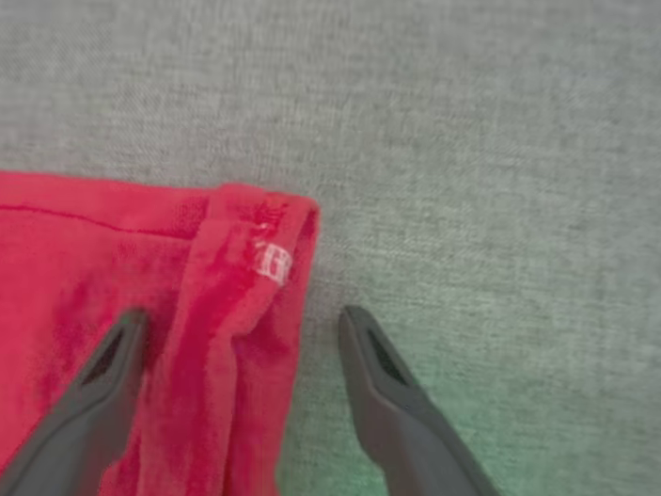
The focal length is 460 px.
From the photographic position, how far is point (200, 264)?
9.3cm

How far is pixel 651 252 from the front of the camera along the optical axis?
0.120 meters

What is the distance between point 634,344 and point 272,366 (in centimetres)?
8.0

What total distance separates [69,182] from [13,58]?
4.3 cm

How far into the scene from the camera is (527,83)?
0.124 metres

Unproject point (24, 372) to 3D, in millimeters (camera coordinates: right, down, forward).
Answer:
(-69, 29, 94)

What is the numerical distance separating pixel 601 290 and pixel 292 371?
0.234 feet

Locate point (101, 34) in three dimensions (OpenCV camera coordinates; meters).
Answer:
(-0.061, -0.058, 0.114)

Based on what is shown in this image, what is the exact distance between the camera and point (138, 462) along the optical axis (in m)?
0.095

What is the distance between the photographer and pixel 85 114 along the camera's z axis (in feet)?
0.361

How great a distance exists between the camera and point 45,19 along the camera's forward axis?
0.113 meters

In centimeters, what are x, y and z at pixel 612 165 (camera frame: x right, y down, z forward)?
(6.5, -1.9, 12.3)

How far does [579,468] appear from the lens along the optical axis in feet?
0.366

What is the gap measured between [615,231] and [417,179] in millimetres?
46

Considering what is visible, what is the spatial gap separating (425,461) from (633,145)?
0.313 feet

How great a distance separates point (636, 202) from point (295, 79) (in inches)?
3.32

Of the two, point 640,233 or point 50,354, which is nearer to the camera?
point 50,354

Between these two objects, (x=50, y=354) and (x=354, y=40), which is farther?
(x=354, y=40)

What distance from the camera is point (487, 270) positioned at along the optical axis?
115 millimetres

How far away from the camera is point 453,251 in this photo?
0.376 ft
